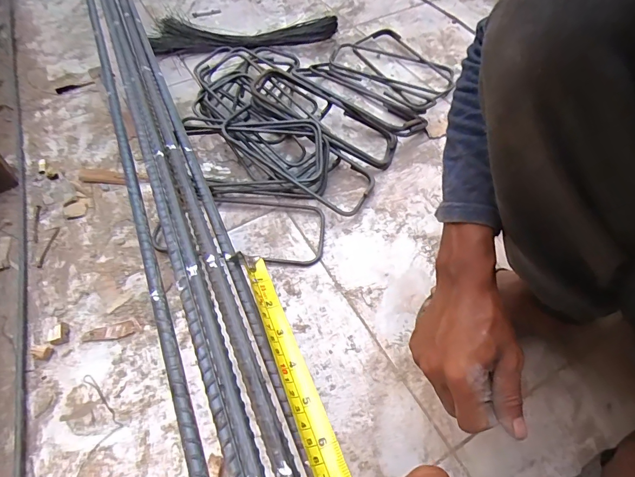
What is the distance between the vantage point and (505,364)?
0.300 meters

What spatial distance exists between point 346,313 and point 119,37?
483 mm

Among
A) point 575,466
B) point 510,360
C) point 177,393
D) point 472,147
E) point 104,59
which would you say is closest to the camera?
point 177,393

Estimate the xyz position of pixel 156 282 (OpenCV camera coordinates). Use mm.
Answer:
(-130, 36, 308)

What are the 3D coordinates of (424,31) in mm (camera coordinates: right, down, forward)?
(252, -489, 902)

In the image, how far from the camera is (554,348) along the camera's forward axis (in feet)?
1.571

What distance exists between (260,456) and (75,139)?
2.300ft

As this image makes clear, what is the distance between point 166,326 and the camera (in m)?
0.287

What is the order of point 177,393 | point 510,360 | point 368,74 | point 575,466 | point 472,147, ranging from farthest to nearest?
1. point 368,74
2. point 575,466
3. point 472,147
4. point 510,360
5. point 177,393

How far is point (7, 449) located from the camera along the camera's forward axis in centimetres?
42.5

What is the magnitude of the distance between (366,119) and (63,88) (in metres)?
0.636

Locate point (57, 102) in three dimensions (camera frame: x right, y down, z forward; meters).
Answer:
(-0.527, -0.276, 0.775)

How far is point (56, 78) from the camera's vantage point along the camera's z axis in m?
0.821

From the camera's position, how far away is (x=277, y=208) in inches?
23.86

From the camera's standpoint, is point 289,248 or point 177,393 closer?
point 177,393

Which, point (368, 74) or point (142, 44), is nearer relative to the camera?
point (142, 44)

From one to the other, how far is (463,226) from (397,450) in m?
0.261

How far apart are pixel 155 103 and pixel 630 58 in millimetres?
418

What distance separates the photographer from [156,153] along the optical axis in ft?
1.272

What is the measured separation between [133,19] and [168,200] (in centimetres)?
34.5

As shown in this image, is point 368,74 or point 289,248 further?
point 368,74

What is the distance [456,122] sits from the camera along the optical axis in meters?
0.366

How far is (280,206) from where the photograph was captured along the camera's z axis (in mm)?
607
